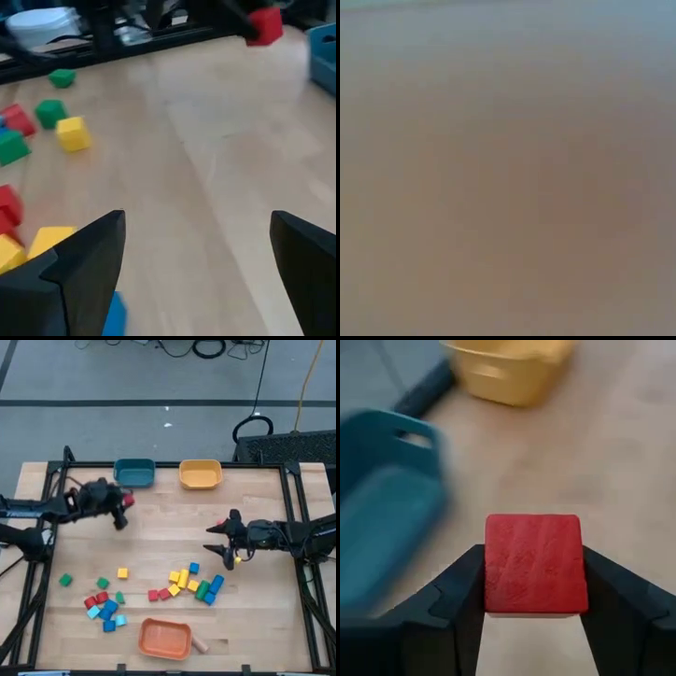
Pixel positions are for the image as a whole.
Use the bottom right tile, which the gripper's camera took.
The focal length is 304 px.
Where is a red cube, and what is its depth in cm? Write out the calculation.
Position in the image: (535, 564)
Edge pixels: (536, 514), (536, 616)
Size in the image = 616 - 514 = 102 px
True size: about 3.1 cm
Distance from the camera = focal length * true size / size in the image = 304 * 3.1 / 102 = 9.2 cm
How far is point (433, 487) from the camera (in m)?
0.256
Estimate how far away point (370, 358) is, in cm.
205.8
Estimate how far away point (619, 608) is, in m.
0.071
